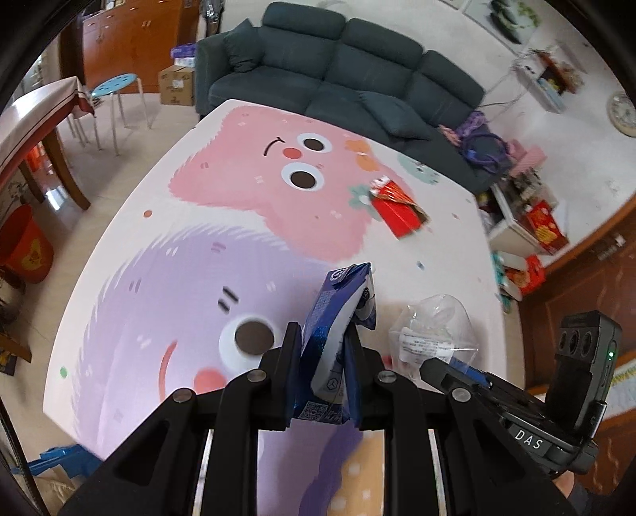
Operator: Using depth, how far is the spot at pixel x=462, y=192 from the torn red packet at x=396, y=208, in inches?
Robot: I get 12.7 in.
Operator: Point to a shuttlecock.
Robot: I can't find the shuttlecock in this picture.
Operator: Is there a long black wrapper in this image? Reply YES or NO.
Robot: NO
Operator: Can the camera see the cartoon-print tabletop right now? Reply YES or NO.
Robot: YES
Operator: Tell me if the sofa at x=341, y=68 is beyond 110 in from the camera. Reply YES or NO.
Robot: NO
